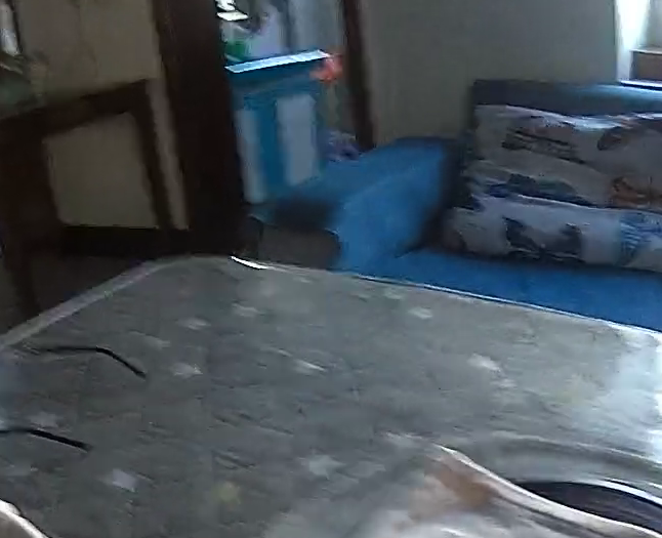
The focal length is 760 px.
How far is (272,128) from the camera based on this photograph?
3.578 metres

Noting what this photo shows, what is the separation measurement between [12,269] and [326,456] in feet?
9.932

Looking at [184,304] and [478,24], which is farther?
[478,24]

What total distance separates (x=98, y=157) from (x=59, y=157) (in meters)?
0.241

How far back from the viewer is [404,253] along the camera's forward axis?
1772 millimetres

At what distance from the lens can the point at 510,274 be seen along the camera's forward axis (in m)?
1.639

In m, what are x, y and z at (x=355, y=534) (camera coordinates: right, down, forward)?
(0.014, 0.146, 0.403)

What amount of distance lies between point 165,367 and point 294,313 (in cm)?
13.9

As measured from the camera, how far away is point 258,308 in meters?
0.728

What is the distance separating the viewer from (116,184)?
3.024 meters

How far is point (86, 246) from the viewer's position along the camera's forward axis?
10.657 feet

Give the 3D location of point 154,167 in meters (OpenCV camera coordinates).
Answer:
(-0.674, -0.410, 2.903)

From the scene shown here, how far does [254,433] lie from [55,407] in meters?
0.185

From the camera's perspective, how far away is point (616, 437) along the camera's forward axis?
1.534ft

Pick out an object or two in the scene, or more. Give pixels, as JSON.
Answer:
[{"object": "dark cable", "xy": [21, 429]}]

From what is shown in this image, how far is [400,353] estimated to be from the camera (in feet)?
1.997

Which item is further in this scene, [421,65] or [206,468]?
[421,65]
